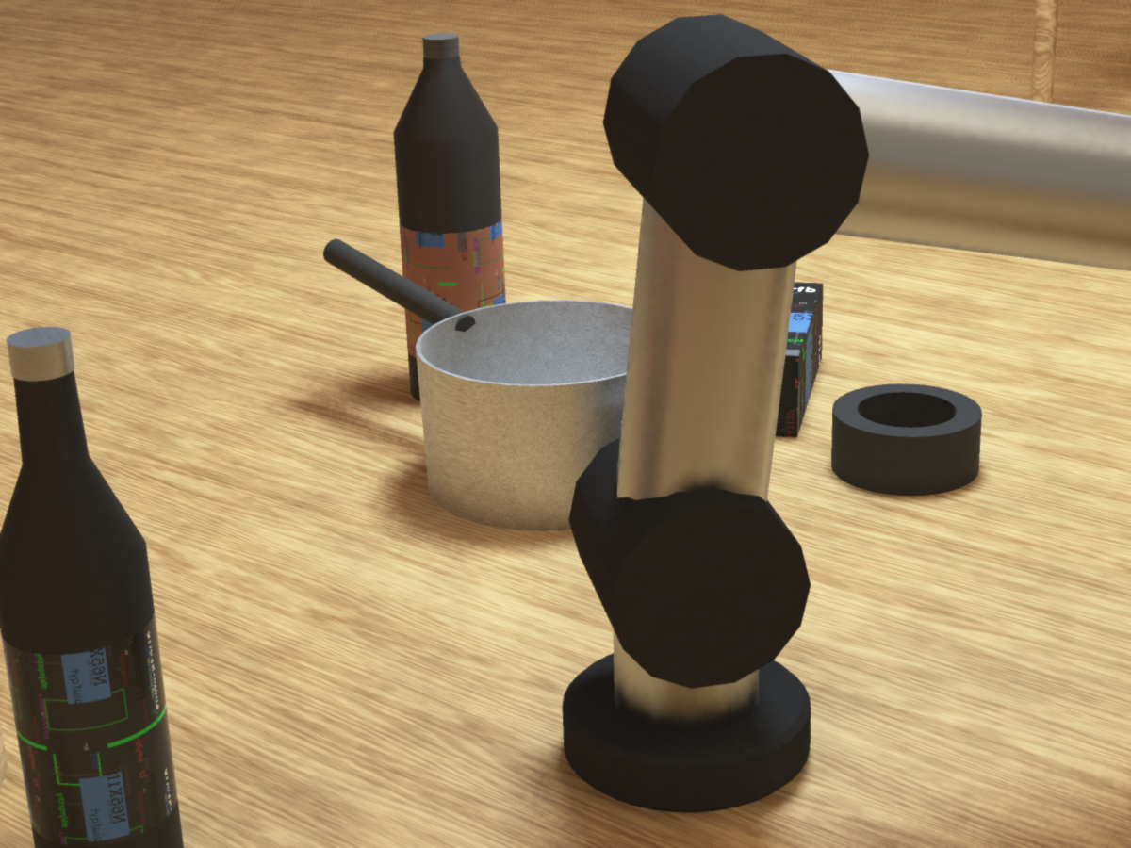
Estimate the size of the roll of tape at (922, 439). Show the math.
True size ≈ 11.1 cm
Edge pixels: (831, 437), (979, 441)
Size in pixels = √((979 − 831)² + (441 − 437)²) = 148 px
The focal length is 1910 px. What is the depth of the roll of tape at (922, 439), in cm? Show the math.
Depth = focal length × true size ÷ size in pixels = 1910 × 11.1 ÷ 148 = 143.2 cm
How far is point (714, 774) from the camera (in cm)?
104.2
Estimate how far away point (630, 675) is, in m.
1.070
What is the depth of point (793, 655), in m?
1.218
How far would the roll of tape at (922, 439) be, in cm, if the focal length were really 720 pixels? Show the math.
Depth = focal length × true size ÷ size in pixels = 720 × 11.1 ÷ 148 = 54.0 cm
